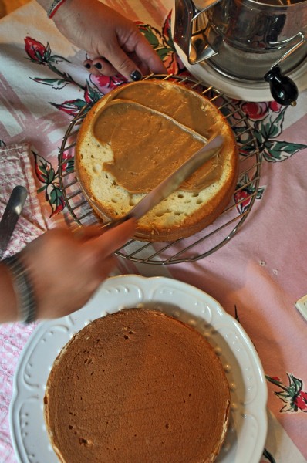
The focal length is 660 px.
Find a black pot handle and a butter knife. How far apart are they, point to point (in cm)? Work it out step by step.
Black pot handle: pixel (281, 87), depth ≈ 81.3 cm
Butter knife: pixel (172, 181), depth ≈ 77.3 cm
Difference in the image plane ≈ 18.1 cm
Depth difference = 81.3 - 77.3 = 4.0 cm
Total distance = √(difference in the image plane² + depth difference²) = √(18.1² + 4.0²) = 18.5 cm
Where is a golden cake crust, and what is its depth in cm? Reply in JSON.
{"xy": [180, 201], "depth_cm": 80.0}
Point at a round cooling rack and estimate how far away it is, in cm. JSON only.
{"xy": [208, 233], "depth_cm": 83.7}
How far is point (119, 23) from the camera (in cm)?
86.0
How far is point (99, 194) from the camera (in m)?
0.81
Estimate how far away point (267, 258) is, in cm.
83.0
